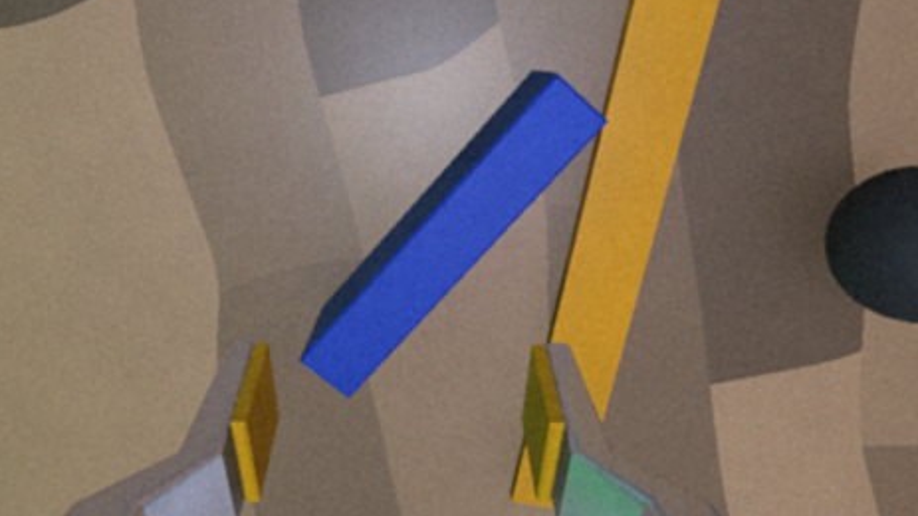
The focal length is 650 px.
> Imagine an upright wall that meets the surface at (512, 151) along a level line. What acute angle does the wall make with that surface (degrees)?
90°
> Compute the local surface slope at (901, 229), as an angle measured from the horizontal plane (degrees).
51°
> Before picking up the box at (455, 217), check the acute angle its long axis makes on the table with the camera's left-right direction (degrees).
48°
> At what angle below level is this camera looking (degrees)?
73°
